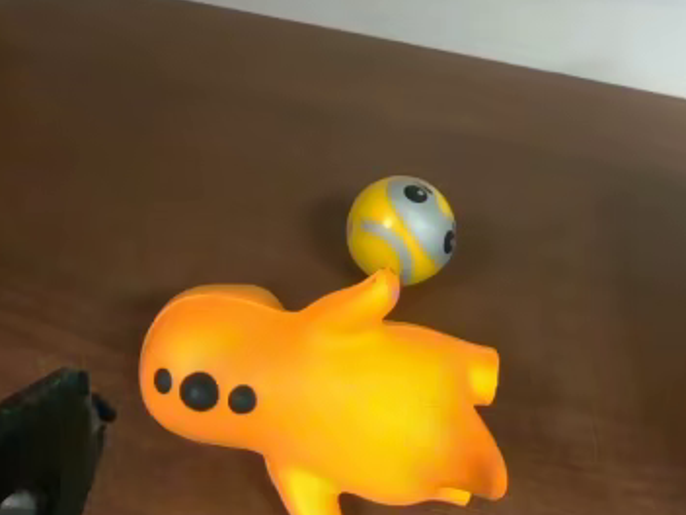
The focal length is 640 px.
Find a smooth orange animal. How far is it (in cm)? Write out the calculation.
Pixel: (322, 387)
Opposite edges: (153, 414), (496, 386)
Size in the image = √((496 - 153)² + (414 - 386)²) = 344 px
True size ≈ 12.4 cm
Distance = focal length · true size / size in the image = 640 · 12.4 / 344 = 23.1 cm
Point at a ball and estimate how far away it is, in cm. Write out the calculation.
Pixel: (400, 219)
Opposite edges: (347, 230), (455, 230)
Size in the image = 455 - 347 = 108 px
True size ≈ 5.4 cm
Distance = focal length · true size / size in the image = 640 · 5.4 / 108 = 32.0 cm
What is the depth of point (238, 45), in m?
0.564
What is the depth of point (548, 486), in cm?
25.8
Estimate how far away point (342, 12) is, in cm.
61.4
